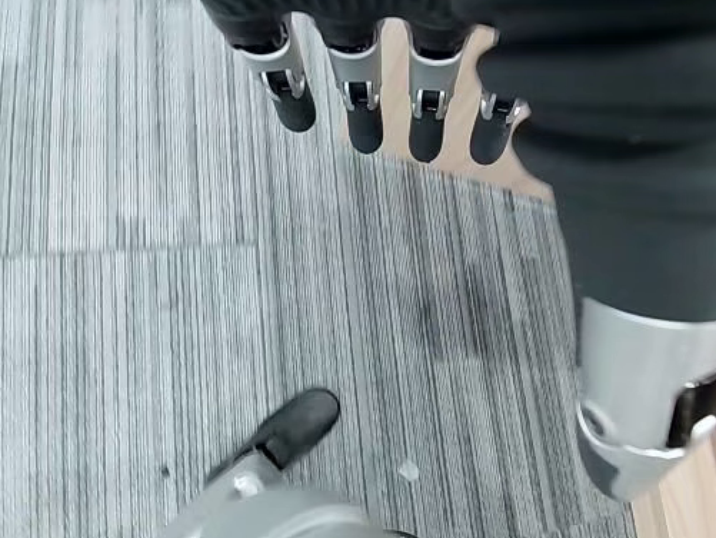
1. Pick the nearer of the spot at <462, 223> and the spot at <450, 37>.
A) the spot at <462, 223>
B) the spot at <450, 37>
B
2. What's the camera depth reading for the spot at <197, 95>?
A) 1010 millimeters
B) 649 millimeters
B
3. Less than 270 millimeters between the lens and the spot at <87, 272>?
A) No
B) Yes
A
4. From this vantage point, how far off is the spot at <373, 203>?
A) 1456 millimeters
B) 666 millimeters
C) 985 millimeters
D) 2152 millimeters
B
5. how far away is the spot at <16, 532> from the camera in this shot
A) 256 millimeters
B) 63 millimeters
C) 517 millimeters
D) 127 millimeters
C
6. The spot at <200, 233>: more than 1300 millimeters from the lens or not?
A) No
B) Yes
A
